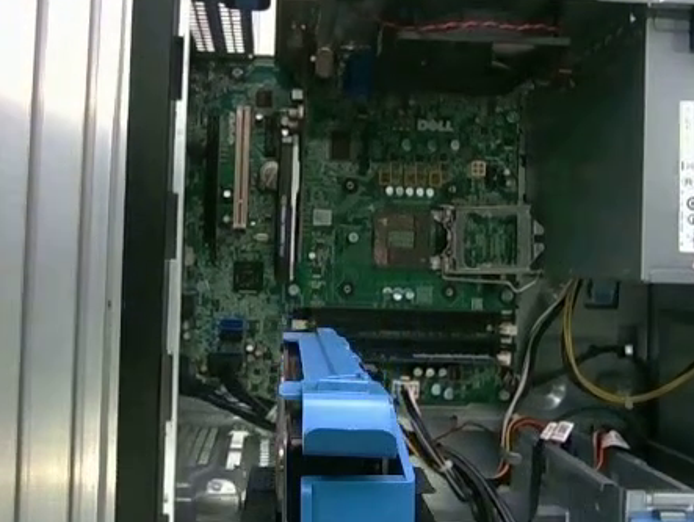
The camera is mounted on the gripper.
Distance from camera: which is greater, the spot at (375, 160) or the spot at (534, 72)? Answer: spot at (375, 160)
What is the distance between the camera and the spot at (7, 508) in cm? Just the number. Answer: 43.7
Depth reading at the spot at (47, 204) in cm? Just the number. Answer: 44.4
